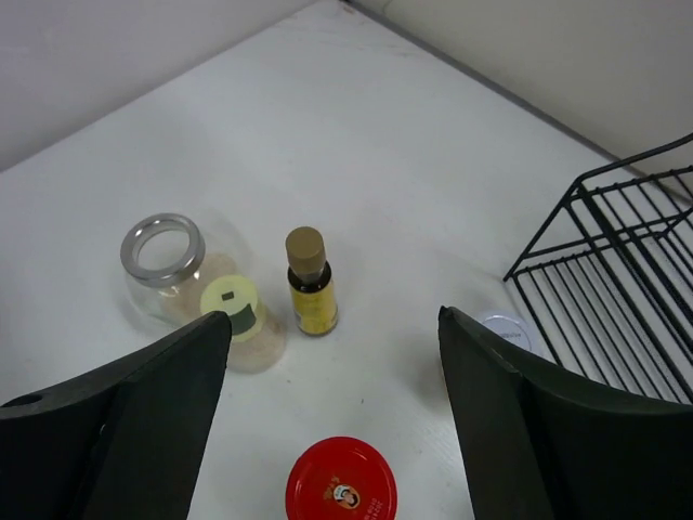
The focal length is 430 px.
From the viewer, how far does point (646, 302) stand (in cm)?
45.7

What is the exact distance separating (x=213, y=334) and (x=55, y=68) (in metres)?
0.572

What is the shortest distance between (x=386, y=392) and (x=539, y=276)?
21.5 cm

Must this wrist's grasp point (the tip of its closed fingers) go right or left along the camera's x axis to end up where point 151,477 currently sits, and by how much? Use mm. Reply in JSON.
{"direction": "left", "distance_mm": 37}

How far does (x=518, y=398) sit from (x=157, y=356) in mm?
79

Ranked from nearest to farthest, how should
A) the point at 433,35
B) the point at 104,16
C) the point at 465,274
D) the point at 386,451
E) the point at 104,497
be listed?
the point at 104,497 < the point at 386,451 < the point at 465,274 < the point at 104,16 < the point at 433,35

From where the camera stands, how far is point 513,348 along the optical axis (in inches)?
4.11

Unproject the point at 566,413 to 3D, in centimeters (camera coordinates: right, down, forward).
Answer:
(3.2, 2.2, 6.2)

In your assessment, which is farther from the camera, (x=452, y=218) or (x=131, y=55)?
(x=131, y=55)

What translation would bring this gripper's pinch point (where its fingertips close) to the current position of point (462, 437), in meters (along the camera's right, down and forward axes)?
(0.037, 0.030, -0.030)

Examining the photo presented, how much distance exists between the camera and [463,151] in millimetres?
559

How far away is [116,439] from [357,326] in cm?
36.8

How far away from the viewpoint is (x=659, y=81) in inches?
18.95

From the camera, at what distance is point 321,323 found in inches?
15.94

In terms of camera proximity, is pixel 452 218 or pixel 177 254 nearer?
pixel 177 254

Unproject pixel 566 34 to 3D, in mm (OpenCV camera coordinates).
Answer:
(268, -282, 520)

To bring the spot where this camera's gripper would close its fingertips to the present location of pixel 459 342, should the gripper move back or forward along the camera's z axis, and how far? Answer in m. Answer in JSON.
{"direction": "back", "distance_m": 0.028}

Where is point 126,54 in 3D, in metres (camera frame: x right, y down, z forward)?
(-0.300, -0.281, 0.570)

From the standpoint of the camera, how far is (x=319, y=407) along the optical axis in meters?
0.401

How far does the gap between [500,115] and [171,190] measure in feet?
1.478

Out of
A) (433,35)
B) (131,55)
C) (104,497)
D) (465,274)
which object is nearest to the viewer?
(104,497)

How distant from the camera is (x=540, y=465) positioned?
7.1 cm

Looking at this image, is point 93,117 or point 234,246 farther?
point 93,117

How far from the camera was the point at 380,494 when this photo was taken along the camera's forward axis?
0.248 meters

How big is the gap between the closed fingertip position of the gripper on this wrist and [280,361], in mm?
290

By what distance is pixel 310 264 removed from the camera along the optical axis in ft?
1.044

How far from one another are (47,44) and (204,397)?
1.895 ft
